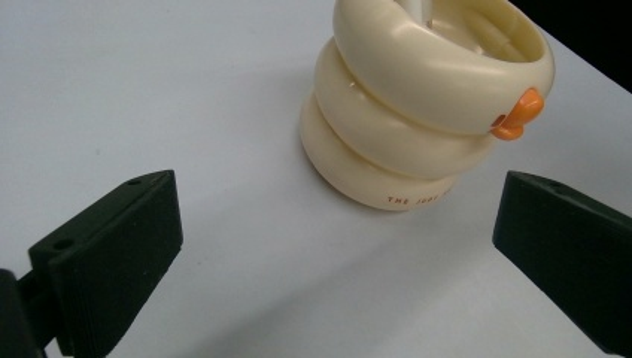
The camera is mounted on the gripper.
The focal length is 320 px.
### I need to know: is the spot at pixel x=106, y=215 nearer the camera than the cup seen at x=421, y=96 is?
Yes.

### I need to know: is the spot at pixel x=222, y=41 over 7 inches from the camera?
Yes.

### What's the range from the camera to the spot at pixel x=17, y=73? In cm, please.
17.2 centimeters or so.

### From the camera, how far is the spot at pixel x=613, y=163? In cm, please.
Looks like 29.4 centimeters.

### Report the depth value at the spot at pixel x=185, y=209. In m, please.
It's 0.156 meters away.

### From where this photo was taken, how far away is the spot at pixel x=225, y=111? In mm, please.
199 millimeters, roughly.

